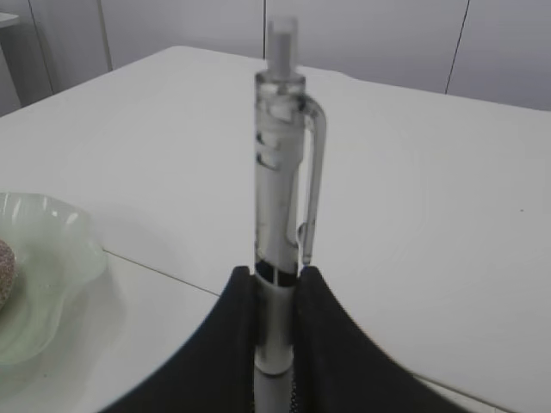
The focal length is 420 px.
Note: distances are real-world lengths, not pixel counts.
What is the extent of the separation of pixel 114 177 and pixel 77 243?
166 mm

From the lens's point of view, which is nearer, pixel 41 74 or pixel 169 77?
pixel 169 77

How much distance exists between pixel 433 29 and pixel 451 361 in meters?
0.658

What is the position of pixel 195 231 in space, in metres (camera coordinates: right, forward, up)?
(-0.084, 0.434, -0.041)

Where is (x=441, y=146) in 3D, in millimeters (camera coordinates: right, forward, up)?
(231, 599, 62)

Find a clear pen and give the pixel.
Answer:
[280, 216]

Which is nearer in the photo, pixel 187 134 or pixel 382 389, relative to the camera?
pixel 382 389

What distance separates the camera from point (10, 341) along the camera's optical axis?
32.3 cm

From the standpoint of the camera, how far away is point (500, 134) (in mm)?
634

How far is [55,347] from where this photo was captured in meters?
0.320

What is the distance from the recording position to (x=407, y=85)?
2.821 feet

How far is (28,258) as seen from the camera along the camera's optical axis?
384 millimetres

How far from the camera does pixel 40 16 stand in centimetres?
126.0

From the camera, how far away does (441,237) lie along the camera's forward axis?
43.3 centimetres

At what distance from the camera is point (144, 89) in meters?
0.764

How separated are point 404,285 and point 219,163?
282 mm

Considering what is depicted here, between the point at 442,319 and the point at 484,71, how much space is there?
1.989 feet
